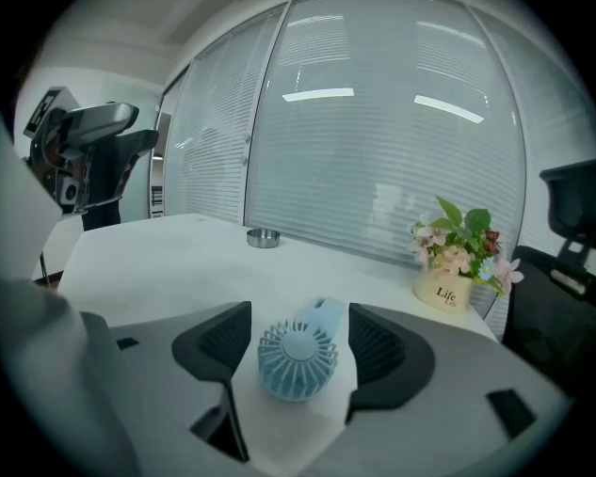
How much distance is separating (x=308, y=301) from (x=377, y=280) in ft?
0.597

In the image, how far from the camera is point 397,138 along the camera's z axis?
0.313 meters

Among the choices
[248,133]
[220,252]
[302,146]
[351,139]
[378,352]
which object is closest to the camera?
[378,352]

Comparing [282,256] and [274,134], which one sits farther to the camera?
[274,134]

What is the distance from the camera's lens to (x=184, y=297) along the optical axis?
0.169m

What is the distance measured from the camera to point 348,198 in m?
0.421

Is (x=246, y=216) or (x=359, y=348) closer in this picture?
(x=359, y=348)

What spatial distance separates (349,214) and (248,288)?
1.179 ft

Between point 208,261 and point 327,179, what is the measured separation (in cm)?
40.9

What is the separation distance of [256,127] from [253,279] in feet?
1.955

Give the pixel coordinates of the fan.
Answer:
(298,360)

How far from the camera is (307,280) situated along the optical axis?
0.268 metres

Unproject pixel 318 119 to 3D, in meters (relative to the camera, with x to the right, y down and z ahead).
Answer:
(0.070, -0.403, 0.394)

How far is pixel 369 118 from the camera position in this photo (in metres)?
0.329

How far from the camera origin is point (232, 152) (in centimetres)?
56.2

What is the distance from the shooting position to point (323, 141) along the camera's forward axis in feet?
1.340

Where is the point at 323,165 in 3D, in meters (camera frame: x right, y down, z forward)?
(0.083, -0.240, 0.428)

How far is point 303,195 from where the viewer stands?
18.85 inches
